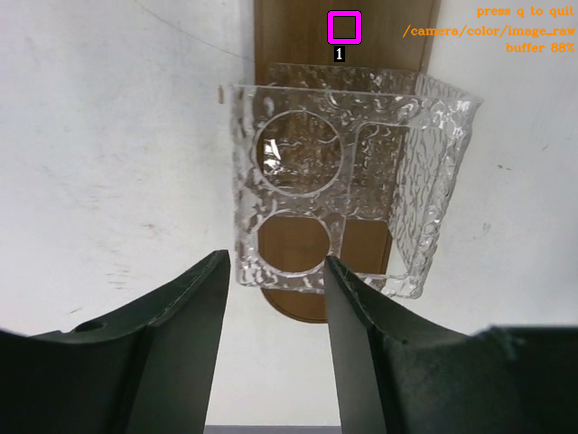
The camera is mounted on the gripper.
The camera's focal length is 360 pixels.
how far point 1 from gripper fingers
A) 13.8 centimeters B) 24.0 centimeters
A

